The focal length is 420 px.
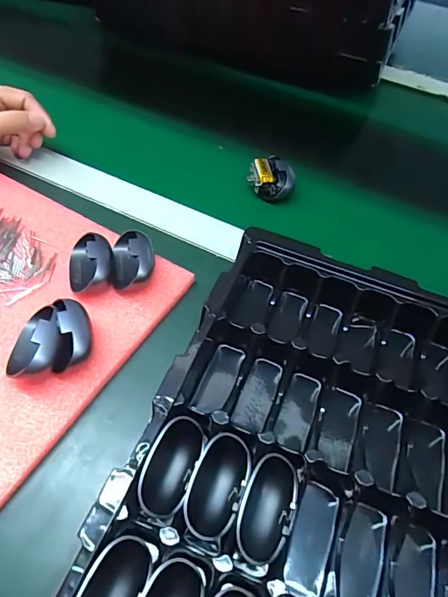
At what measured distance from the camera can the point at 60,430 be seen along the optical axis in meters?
0.293

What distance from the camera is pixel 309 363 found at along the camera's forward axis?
1.023ft

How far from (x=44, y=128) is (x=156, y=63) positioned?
0.354 m

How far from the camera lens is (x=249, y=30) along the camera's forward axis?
2.320 feet

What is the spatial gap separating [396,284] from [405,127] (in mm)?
411

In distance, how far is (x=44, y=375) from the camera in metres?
0.308

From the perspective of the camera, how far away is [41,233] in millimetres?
389

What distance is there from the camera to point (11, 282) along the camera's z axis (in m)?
0.359

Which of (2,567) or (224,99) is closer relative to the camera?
(2,567)

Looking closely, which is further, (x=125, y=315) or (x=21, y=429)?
(x=125, y=315)

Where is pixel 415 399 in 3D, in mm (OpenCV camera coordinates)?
(134, 70, 297)

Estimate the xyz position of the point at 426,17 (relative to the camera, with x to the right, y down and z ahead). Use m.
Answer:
(0.359, -0.501, 0.733)

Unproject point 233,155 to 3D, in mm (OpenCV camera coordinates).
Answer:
(11, -175, 516)

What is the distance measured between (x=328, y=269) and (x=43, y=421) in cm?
23.8

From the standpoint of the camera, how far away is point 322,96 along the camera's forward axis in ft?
1.988

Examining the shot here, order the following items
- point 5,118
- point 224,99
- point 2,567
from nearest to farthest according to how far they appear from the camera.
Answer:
point 2,567 < point 5,118 < point 224,99

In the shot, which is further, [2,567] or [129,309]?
[129,309]

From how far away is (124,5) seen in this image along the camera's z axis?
688 millimetres

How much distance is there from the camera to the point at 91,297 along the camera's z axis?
1.131ft

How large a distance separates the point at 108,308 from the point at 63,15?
638 mm

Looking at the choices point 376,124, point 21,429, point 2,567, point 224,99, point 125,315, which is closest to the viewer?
point 2,567

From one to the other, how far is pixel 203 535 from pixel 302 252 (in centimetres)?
21.4

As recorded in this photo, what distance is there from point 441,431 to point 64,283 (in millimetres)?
312
